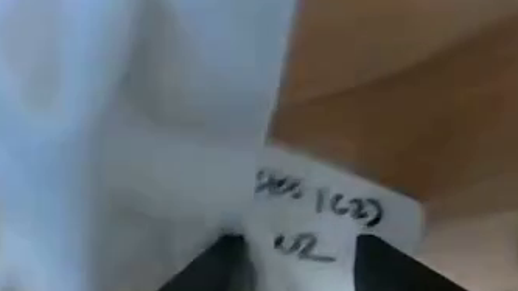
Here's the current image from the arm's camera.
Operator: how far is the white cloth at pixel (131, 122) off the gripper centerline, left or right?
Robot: 0.035 m left to line up with the white cloth at pixel (131, 122).
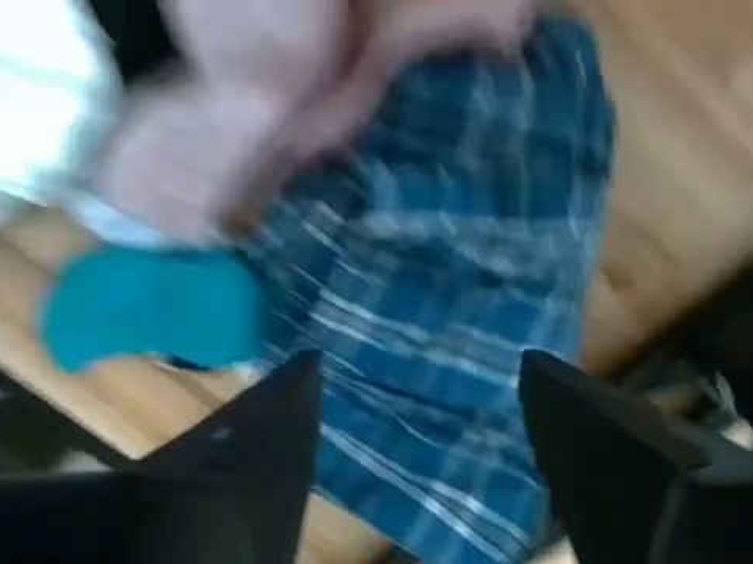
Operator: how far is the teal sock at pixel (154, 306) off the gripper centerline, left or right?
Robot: 0.158 m left to line up with the teal sock at pixel (154, 306).
